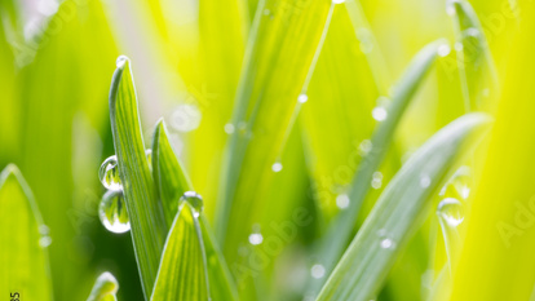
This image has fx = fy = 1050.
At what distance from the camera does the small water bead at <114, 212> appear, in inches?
around 3.1 inches
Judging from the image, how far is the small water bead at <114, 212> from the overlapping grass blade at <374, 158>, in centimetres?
around 2.0 centimetres
